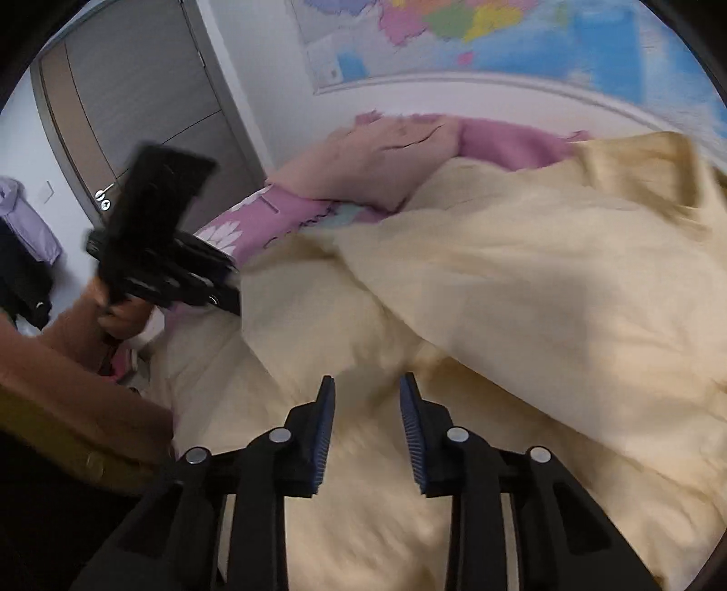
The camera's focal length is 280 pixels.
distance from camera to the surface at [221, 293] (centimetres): 20
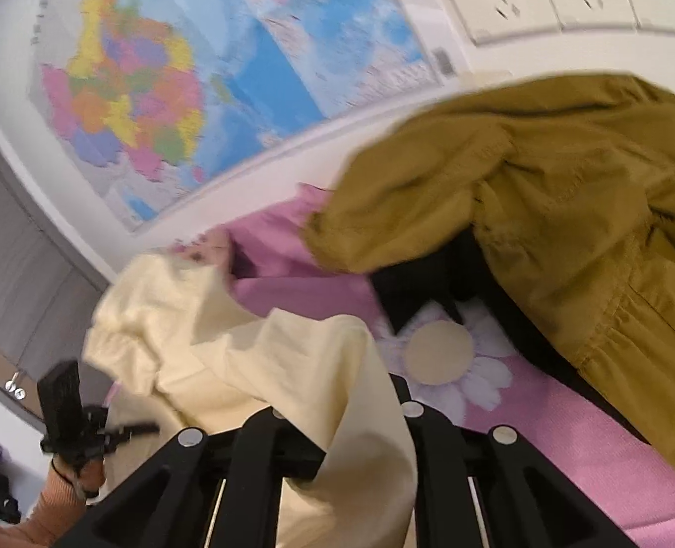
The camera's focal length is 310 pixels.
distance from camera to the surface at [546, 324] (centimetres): 16
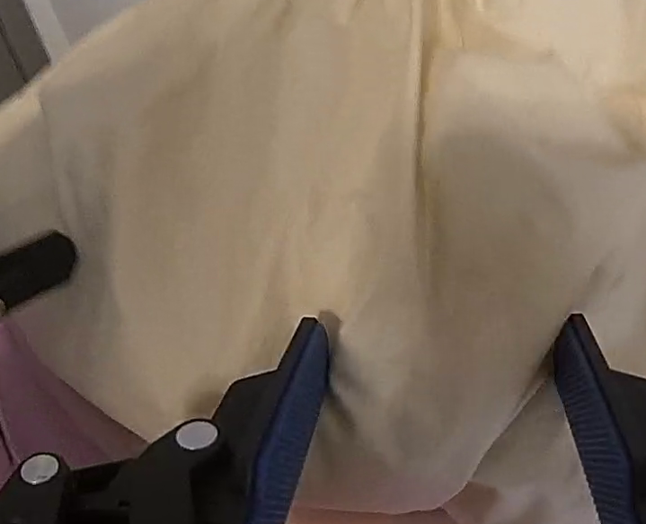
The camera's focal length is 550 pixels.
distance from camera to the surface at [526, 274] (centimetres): 11
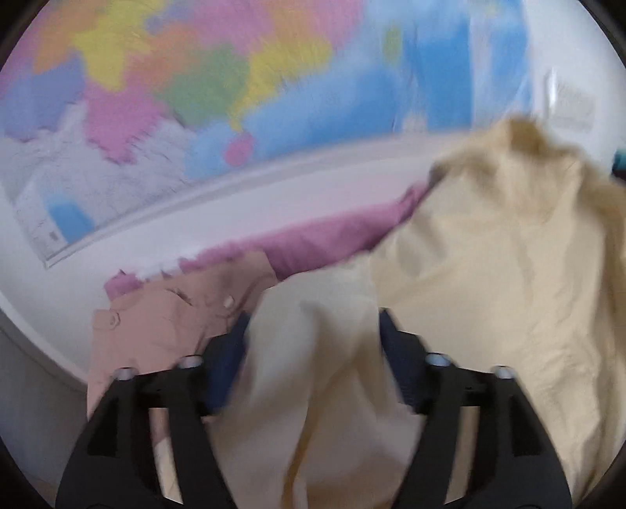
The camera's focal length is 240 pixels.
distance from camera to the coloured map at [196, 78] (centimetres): 20
